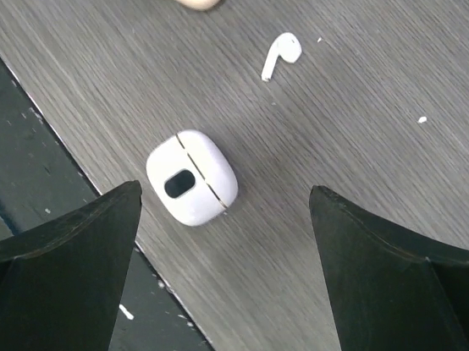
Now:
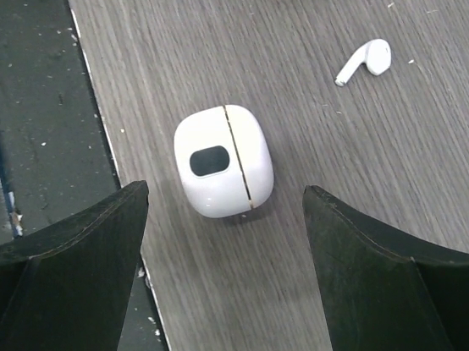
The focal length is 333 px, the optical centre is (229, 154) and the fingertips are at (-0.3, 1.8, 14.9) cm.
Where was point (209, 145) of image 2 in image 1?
[175, 172]
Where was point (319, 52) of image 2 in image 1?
[241, 58]
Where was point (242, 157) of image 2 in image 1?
[203, 172]
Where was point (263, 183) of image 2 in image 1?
[228, 185]
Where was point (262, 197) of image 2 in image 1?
[230, 197]
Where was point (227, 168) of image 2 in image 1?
[195, 184]
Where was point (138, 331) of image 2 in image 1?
[174, 327]
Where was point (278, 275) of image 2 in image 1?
[267, 250]
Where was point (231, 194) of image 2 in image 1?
[205, 204]
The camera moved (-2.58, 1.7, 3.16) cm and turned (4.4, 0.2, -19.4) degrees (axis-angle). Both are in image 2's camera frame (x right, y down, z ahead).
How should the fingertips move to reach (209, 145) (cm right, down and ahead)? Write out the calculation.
Same point in image 1: (175, 172)
Lens distortion: small
Without the rotation = (175, 172) rotated by (-4.4, -0.2, 19.4) degrees = (166, 178)
Parallax in x = 166 − 209 = -43 px
Pixels from centre = 166 − 229 = -63 px
Depth = (focal length × move right − pixels from centre × move ahead) / parallax = (333 × (-2.58) − (-63) × 3.16) / (-43) = (-859.14 − (-199.08)) / (-43) = -660.06 / (-43) = 15.4 cm
Right of the camera = (x − centre x) × depth / focal length = (209 − 229) × 15.4 / 333 = -0.9 cm
Down from the camera = (y − centre y) × depth / focal length = (145 − 154) × 15.4 / 333 = -0.4 cm
Offset = (right, down, depth) − fingertips = (-0.9, -0.4, 15.4) − (-0.3, 1.8, 14.9) = (-0.6, -2.2, 0.5) cm
Would closing now pinch that exact spot? no
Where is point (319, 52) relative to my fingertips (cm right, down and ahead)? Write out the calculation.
Same point in image 1: (241, 58)
Lens distortion: small
Without the rotation = (241, 58) rotated by (-4.4, -0.2, 19.4) degrees = (266, 94)
Parallax in x = 266 − 319 = -53 px
Pixels from centre = 266 − 229 = 37 px
Depth = (focal length × move right − pixels from centre × move ahead) / parallax = (333 × (-2.58) − 37 × 3.16) / (-53) = (-859.14 − 116.92) / (-53) = -976.06 / (-53) = 18.4 cm
Right of the camera = (x − centre x) × depth / focal length = (319 − 229) × 18.4 / 333 = 5.0 cm
Down from the camera = (y − centre y) × depth / focal length = (52 − 154) × 18.4 / 333 = -5.6 cm
Offset = (right, down, depth) − fingertips = (5.0, -5.6, 18.4) − (-0.3, 1.8, 14.9) = (5.3, -7.4, 3.5) cm
Would closing now pinch that exact spot? no
